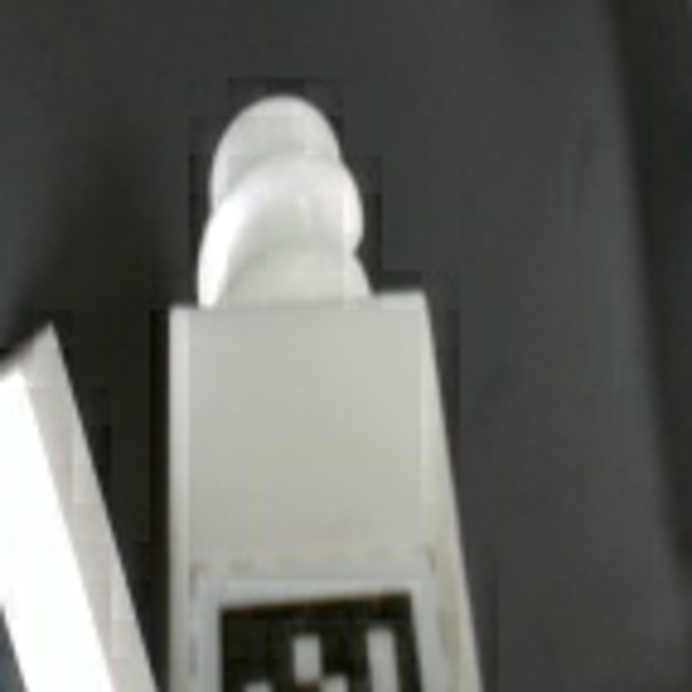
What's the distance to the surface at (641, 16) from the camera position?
It's about 215 millimeters away.
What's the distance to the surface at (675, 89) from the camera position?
It's about 219 millimeters away.
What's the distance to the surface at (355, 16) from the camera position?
It's about 207 millimeters away.
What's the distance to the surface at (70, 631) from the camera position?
It's about 182 millimeters away.
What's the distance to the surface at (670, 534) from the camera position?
It's about 236 millimeters away.
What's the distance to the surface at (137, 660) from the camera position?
It's about 210 millimeters away.
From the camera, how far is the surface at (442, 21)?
210 millimeters.
